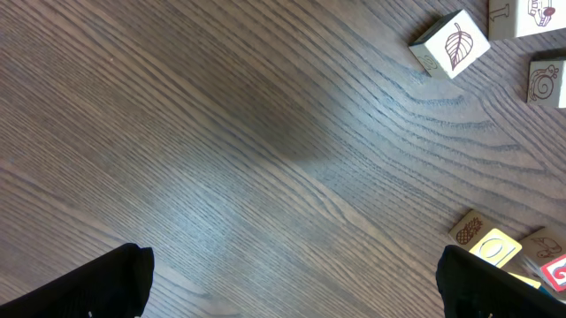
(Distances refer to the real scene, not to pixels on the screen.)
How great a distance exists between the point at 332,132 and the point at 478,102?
0.112 meters

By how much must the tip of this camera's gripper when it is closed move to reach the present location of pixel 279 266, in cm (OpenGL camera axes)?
(-0.3, -6.7, -17.7)

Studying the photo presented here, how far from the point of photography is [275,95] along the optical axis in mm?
225

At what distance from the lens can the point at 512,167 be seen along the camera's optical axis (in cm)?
22.9

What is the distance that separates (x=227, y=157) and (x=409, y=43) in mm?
165

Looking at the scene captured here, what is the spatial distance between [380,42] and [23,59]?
281mm

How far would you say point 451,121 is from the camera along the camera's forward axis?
22.2cm

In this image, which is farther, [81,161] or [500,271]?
[81,161]

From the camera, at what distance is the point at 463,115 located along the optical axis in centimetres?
22.0

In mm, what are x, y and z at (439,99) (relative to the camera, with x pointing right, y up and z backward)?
(118, 46, -218)

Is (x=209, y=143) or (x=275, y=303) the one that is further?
(x=275, y=303)

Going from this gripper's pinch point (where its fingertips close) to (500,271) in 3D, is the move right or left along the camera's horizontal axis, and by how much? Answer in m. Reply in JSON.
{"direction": "right", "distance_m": 0.056}

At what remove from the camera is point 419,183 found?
0.783 feet

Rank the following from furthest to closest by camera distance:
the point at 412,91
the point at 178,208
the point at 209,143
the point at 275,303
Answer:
the point at 275,303
the point at 178,208
the point at 209,143
the point at 412,91

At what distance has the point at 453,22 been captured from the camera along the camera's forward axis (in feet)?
0.573

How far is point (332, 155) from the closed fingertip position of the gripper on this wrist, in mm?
152

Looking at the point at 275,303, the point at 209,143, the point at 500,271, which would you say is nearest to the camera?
the point at 500,271

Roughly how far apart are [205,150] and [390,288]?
0.701 feet

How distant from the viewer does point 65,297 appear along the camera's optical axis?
0.062m

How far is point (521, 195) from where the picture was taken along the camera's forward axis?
9.29 inches

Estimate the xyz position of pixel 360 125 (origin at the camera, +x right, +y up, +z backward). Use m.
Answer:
(0.061, 0.027, -0.228)

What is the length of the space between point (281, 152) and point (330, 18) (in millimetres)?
107

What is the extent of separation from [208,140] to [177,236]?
10.0cm

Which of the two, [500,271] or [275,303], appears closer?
[500,271]

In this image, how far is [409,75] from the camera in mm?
214

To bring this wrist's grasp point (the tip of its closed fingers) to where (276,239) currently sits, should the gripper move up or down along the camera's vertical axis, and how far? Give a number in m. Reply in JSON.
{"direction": "down", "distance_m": 0.040}

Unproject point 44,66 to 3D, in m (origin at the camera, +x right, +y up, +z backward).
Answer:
(-0.193, 0.075, -0.230)
